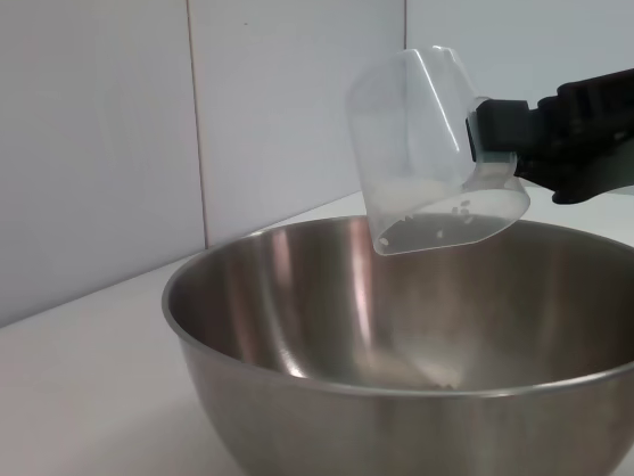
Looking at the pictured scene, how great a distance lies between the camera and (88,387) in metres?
0.41

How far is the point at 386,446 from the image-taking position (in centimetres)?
21.6

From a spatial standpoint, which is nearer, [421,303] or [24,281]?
[421,303]

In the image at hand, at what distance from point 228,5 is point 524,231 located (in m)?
0.39

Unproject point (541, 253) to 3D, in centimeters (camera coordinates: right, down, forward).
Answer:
(11.9, 0.8, 37.3)

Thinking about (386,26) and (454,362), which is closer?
(454,362)

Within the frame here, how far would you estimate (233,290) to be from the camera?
0.36 meters

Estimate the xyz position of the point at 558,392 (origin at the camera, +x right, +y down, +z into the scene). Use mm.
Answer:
(71, 46, 207)

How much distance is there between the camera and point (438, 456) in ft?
0.70

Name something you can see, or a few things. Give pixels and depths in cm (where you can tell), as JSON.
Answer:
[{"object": "bowl", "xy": [405, 417], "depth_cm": 20.8}, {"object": "grain cup", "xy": [429, 150]}]

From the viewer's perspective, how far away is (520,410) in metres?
0.21

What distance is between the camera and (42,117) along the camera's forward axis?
1.671 ft

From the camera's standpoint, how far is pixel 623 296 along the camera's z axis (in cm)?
32.2

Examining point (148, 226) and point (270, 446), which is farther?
point (148, 226)

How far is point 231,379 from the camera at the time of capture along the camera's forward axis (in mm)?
233

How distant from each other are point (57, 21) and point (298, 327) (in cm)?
29.9

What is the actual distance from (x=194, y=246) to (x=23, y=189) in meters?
0.19

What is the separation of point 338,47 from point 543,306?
51.9 centimetres
